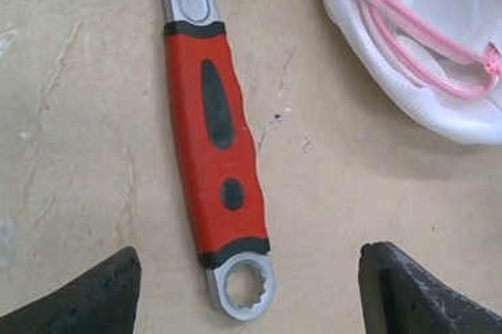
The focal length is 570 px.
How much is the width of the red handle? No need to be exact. 35 mm
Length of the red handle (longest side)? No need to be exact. 103 mm
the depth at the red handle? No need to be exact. 249 mm
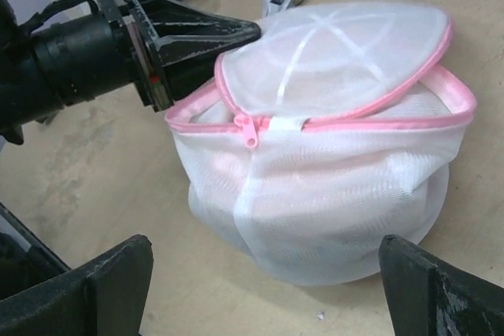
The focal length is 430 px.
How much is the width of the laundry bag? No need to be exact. 169 mm
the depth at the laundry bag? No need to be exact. 229 mm
